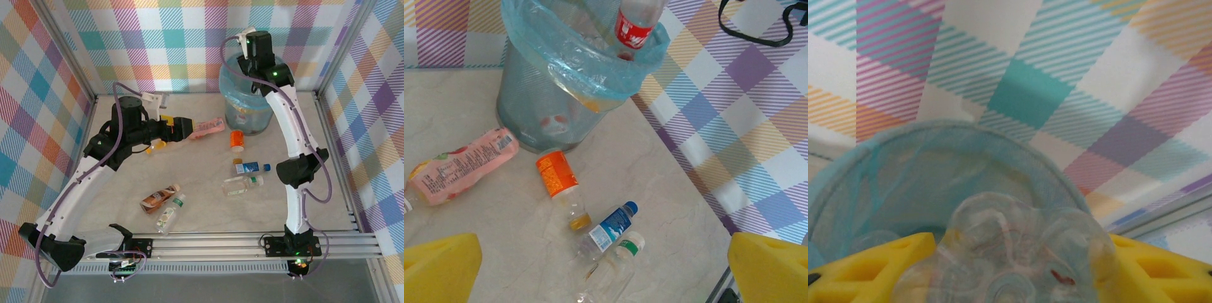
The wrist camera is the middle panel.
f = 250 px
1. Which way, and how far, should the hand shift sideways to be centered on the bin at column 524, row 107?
136 millimetres left
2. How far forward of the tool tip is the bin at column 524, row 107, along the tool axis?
Around 353 millimetres
